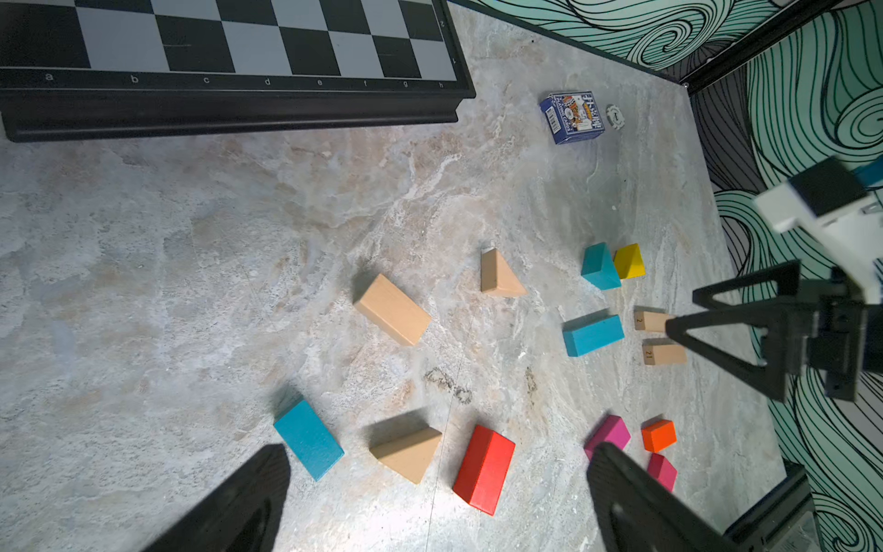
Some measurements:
Which side of the pink cube near (611, 432) is its near side to the gripper, right or left, as the camera sees it?
Answer: left
For the quickest grab of the pink cube near (611, 432), should the gripper parked at the left or right edge of the picture be used?
Answer: right
